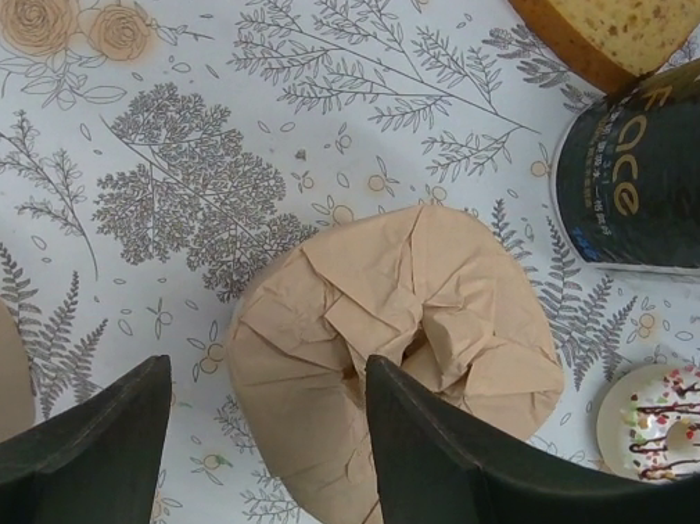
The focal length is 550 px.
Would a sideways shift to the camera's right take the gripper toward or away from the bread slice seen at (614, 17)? toward
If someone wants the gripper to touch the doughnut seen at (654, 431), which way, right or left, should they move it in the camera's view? right
